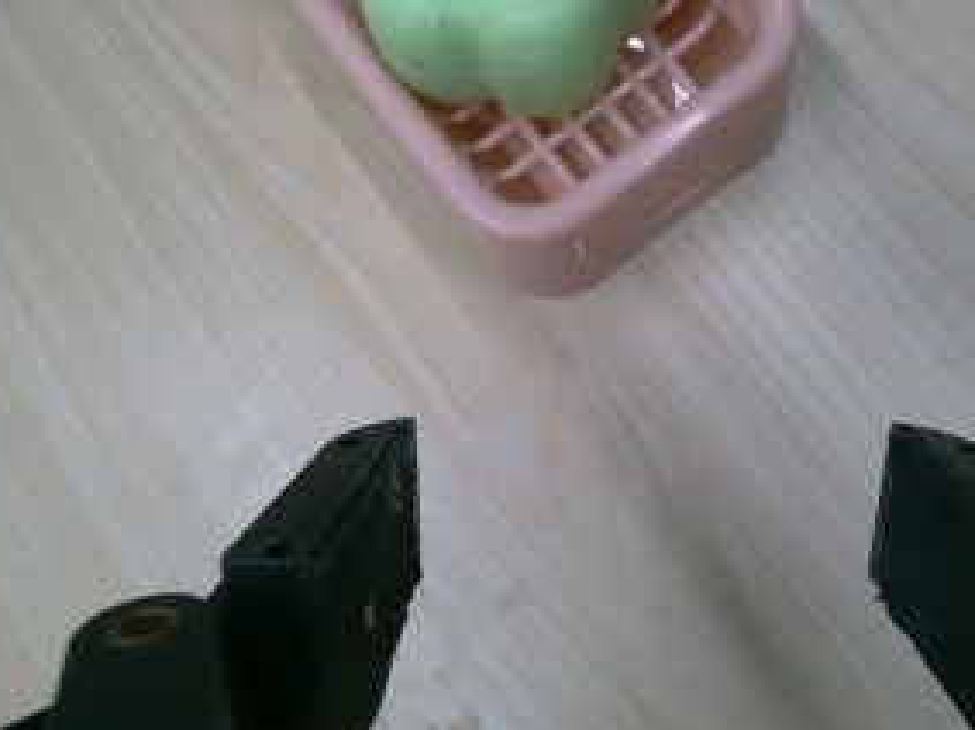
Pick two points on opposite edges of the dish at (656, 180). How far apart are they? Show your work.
Real span ≈ 10.6 cm
Opposite edges: (353, 148), (770, 148)
Apparent span = 770 - 353 = 417 px
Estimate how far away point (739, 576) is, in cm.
16.6
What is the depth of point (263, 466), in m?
0.185
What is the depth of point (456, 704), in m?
0.170
